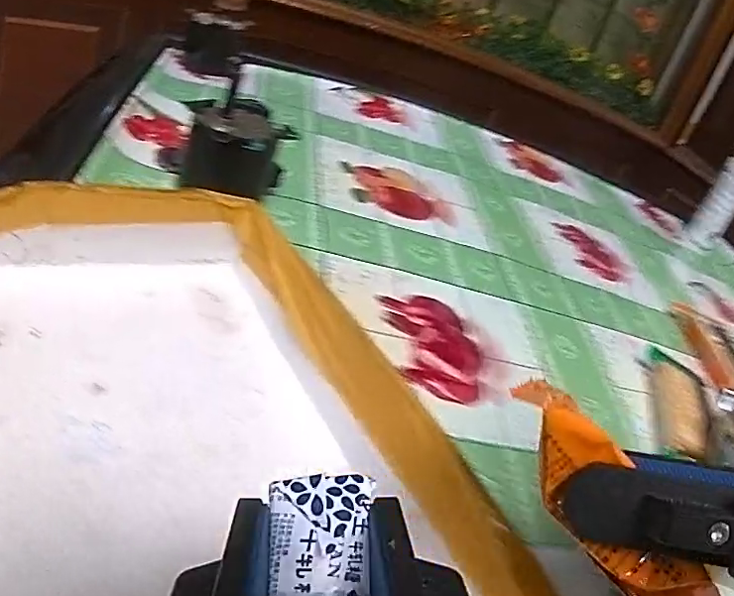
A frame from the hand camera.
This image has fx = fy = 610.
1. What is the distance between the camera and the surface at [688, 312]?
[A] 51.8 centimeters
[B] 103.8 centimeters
A
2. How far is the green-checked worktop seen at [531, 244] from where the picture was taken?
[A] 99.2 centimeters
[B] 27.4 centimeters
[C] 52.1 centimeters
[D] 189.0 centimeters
C
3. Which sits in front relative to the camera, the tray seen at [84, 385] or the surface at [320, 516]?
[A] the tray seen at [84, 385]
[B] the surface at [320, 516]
B
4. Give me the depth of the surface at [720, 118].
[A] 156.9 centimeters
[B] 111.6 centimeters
A
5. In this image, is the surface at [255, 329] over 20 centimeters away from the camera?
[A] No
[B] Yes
B
